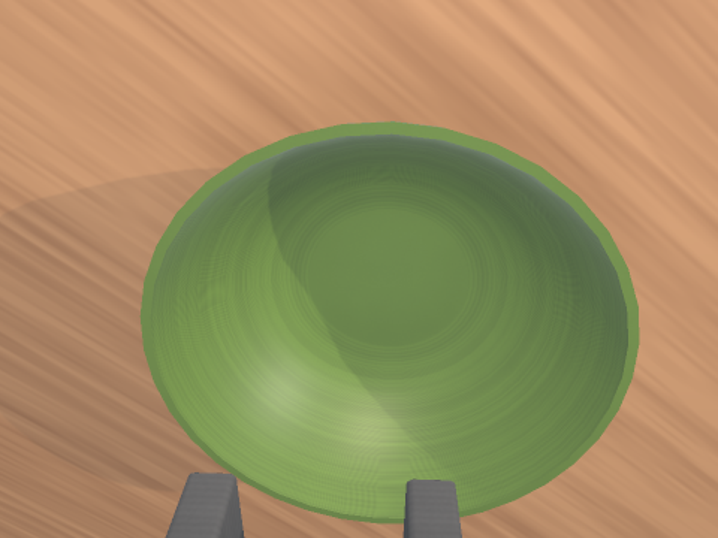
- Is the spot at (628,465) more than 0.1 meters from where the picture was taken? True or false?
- True.
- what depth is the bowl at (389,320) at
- Around 0.228 meters.
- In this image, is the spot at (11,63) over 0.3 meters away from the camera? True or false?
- False.
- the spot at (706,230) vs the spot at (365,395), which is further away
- The spot at (365,395).
